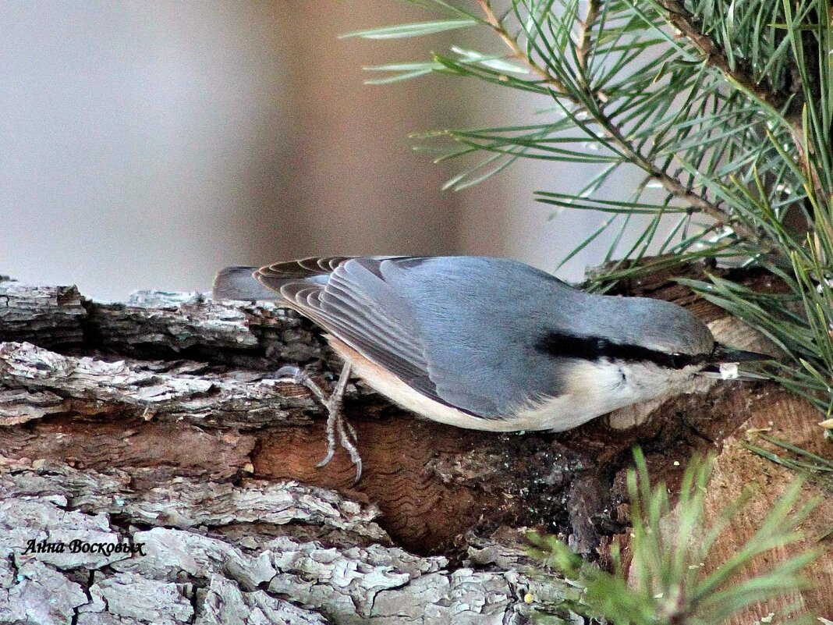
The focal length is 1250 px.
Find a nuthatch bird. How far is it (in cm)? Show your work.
Pixel: (484, 339)
Edges: (217, 297), (763, 356)
Size in pixels = √((763 − 217)² + (356 − 297)²) = 549 px
Real size ≈ 13.5 cm
Distance = focal length × real size ÷ size in pixels = 1250 × 13.5 ÷ 549 = 30.7 cm
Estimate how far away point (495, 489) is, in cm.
28.6
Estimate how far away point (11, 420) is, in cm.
27.3
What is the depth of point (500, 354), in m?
0.308
